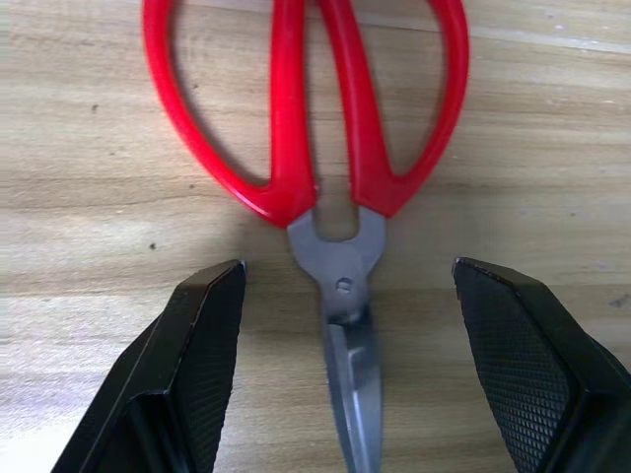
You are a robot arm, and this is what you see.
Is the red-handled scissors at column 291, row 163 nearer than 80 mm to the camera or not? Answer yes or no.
no
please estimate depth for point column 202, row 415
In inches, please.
~2.7 in
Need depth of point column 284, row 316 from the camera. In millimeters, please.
~107 mm
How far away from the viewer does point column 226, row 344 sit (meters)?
~0.086 m
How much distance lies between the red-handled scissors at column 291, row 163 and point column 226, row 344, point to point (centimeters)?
~5.0 cm
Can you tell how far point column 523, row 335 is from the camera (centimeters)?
~7.1 cm
